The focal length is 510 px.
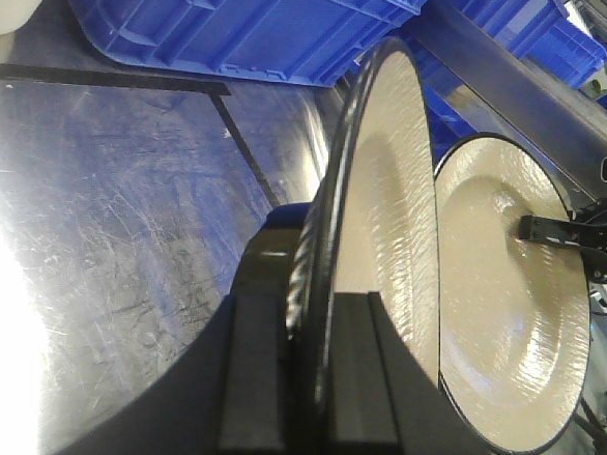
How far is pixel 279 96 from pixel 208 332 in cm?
58.0

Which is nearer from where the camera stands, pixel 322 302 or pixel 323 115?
pixel 322 302

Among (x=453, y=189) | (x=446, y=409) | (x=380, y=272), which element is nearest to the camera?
(x=446, y=409)

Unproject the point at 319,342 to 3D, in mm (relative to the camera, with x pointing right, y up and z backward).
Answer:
(3, -20, -89)

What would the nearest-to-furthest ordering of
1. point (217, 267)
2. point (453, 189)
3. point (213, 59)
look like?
point (453, 189)
point (217, 267)
point (213, 59)

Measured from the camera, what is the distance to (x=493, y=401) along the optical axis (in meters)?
0.330

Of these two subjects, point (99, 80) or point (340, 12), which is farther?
point (340, 12)

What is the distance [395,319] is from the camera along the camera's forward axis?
0.713 ft

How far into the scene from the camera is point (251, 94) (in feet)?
1.949

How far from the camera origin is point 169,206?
0.416 metres

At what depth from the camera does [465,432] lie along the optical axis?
0.073m

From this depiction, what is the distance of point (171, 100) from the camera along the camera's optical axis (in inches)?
19.06

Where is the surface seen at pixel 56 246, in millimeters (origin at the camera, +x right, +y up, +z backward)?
(-158, -12, -328)

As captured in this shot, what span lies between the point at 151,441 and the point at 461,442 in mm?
41

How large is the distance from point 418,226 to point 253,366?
0.552ft

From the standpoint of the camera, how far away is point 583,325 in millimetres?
401

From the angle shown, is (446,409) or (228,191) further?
(228,191)

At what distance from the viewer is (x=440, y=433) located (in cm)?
7.2

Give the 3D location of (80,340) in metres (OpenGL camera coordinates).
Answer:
(-0.134, -0.068, -0.311)

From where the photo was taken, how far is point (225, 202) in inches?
18.44

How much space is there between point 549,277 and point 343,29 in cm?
38.7

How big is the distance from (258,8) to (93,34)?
158mm

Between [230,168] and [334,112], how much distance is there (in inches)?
11.36
